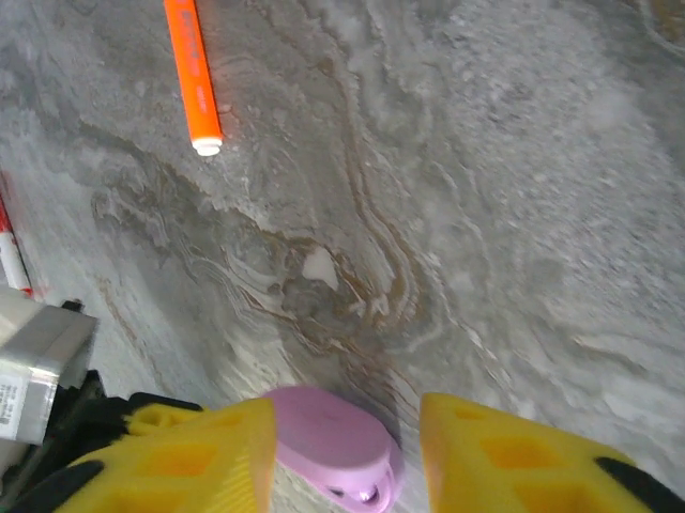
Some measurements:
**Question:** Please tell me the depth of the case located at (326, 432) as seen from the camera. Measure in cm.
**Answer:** 15.8 cm, roughly.

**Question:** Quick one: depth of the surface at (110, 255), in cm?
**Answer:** Depth: 31.4 cm.

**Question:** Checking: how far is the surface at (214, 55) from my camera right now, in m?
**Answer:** Approximately 0.226 m.

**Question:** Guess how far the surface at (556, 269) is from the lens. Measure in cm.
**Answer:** The surface at (556, 269) sits about 14.1 cm away.

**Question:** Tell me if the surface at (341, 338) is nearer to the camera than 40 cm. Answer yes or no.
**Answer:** Yes

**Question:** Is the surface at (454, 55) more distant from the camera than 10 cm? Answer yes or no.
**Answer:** Yes

